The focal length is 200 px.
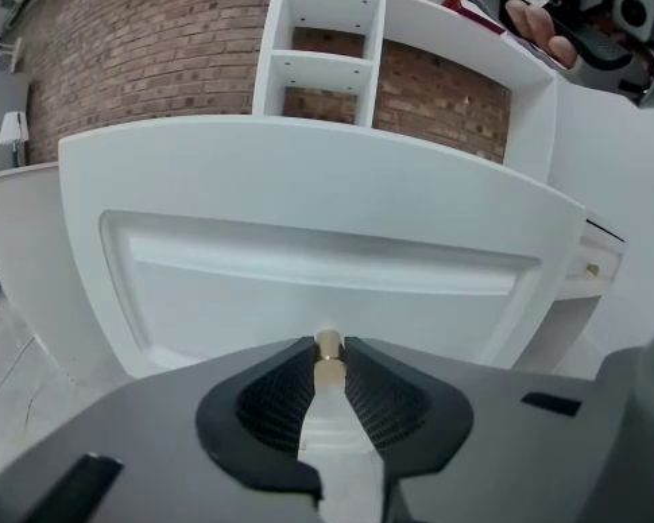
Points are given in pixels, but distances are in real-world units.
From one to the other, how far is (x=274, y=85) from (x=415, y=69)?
0.600 metres

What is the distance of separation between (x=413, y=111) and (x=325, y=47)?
431 mm

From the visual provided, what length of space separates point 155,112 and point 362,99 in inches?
34.92

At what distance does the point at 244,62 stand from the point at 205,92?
200 millimetres

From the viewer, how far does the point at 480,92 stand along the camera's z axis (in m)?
0.594

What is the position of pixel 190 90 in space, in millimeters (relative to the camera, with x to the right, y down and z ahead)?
(-571, -687, 575)

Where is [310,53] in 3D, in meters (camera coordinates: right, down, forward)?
(-0.040, -0.494, 0.341)

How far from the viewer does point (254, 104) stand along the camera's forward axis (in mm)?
395

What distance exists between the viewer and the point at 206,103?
608 mm

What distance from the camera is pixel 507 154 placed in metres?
0.684

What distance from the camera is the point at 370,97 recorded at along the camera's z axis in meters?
0.399

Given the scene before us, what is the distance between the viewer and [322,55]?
34.4 cm

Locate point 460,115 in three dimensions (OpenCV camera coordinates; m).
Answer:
(0.582, -0.617, 0.650)

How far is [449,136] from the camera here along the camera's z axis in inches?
27.39

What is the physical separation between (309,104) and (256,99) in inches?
13.43

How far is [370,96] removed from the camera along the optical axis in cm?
39.8

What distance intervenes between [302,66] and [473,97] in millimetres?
780

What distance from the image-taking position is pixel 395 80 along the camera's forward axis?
1.949ft
